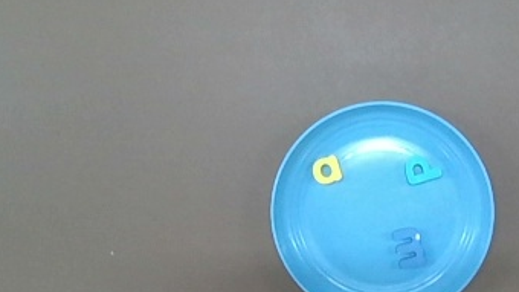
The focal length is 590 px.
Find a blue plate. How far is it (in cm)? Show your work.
Position in the image: (356, 271)
Edges: (304, 133), (462, 291)
Size in pixels = sqrt((462 - 304)^2 + (291 - 133)^2) = 223 px
Actual size: about 19.8 cm
Depth = focal length * actual size / size in pixels = 590 * 19.8 / 223 = 52.4 cm
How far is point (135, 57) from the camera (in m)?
0.55
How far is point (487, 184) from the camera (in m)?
0.51
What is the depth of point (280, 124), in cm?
54.6
